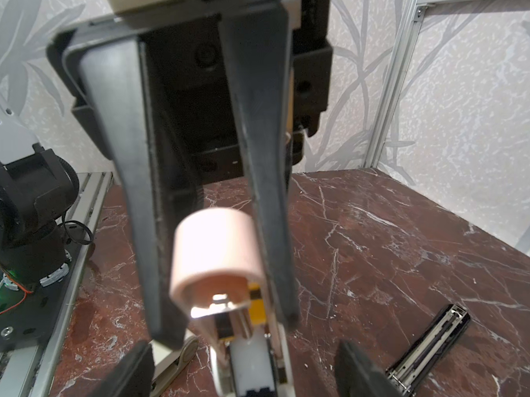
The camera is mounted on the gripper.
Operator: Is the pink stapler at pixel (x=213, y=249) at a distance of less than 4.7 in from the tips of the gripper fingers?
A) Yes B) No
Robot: A) Yes
